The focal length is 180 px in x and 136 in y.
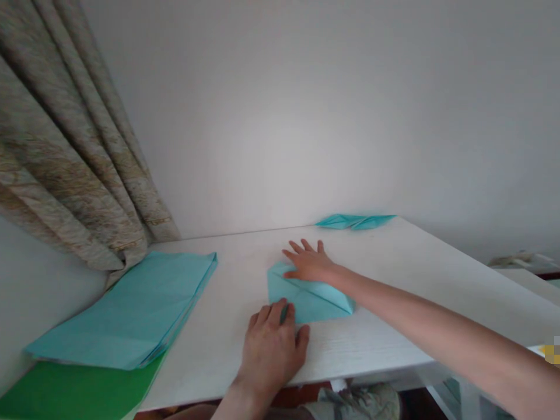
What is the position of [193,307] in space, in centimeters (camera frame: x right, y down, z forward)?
(-18.0, 26.8, 38.6)

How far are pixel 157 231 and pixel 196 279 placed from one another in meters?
0.274

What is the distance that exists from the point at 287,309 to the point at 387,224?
478 millimetres

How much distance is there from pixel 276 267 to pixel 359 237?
28.9 cm

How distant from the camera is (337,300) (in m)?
0.367

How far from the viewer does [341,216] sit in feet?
2.195

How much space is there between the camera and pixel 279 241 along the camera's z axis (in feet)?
1.971

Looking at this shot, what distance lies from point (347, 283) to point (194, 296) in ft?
1.069

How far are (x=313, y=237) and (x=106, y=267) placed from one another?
53.3cm

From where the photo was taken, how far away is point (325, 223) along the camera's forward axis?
2.166 ft

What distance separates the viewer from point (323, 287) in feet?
1.295

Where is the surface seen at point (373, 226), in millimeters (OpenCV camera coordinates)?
(316, 74, 621)

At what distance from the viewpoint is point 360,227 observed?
2.057 feet

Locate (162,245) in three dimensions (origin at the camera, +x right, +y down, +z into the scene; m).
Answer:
(-0.392, 0.158, 0.603)

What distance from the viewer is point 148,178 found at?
46.8 centimetres

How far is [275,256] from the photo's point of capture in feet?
1.705

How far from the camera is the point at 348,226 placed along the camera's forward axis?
63.2 centimetres

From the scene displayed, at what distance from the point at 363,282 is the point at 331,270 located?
60 mm

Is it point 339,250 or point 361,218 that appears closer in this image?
point 339,250
